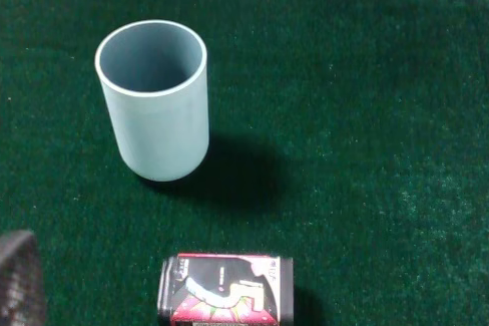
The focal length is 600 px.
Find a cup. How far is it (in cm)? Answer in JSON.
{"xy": [154, 112], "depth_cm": 38.0}
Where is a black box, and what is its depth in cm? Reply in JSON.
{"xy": [224, 297], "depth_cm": 34.9}
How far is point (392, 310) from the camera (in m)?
0.387
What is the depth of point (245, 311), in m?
0.344
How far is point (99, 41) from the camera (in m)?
0.556
